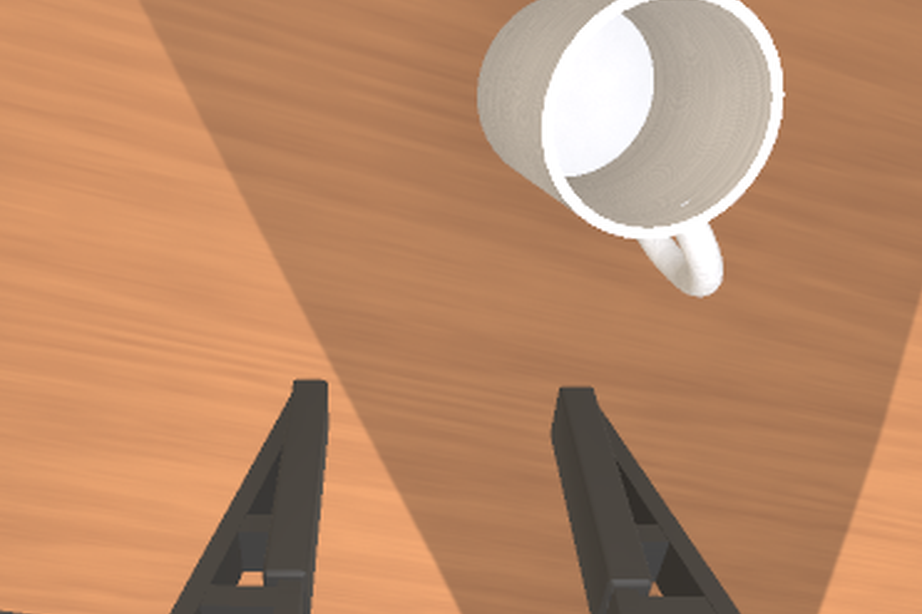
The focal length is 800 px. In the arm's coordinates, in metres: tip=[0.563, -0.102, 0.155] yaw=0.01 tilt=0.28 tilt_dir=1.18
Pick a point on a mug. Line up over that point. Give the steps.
Mug: pixel (637, 113)
Where the gripper would land: (359, 189)
Error right in the picture ≈ 0.098 m
Error up in the picture ≈ 0.027 m
Picture right, in the arm's axes = (cos(yaw), sin(yaw)) = (cos(0.01), sin(0.01)) = (1.000, 0.010)
Picture up, in the arm's axes = (-sin(yaw), cos(yaw)) = (-0.010, 1.000)
Move = error right × picture right + error up × picture up = 0.098 × (1.000, 0.010) + 0.027 × (-0.010, 1.000) = (0.098, 0.028) m
Target = tip + move = (0.563, -0.102) + (0.098, 0.028) = (0.661, -0.074) m
Distance to move = √(0.098² + 0.028²) = 0.102 m
Lined up before moving (within 0.02 m)? 0.102 ≥ 0.02, so no
